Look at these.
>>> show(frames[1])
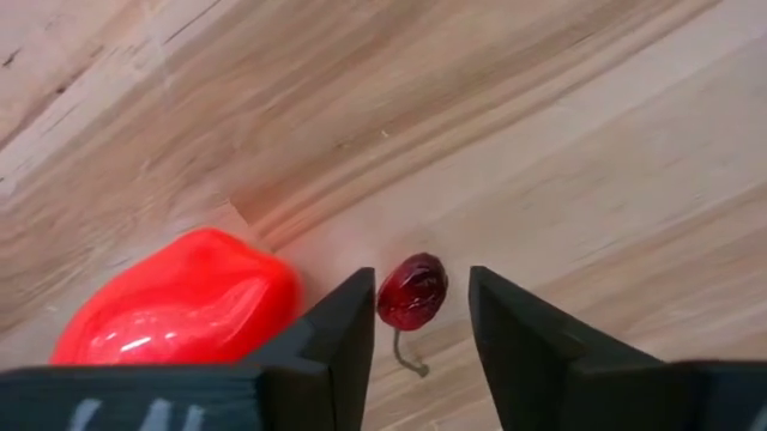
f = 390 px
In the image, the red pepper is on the left.
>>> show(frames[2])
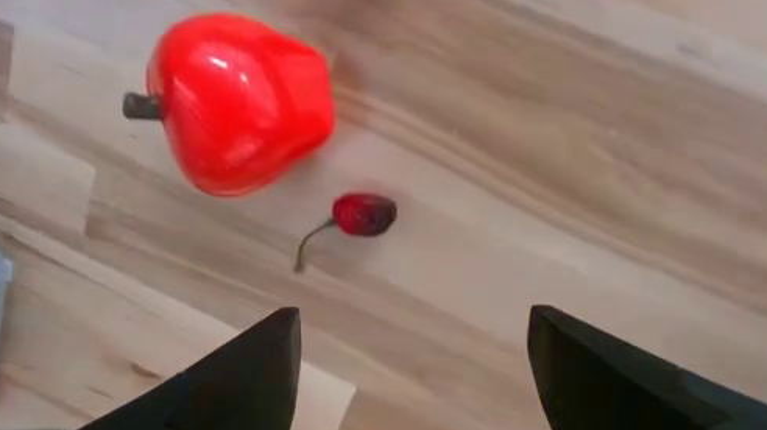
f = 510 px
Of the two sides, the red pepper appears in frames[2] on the left.
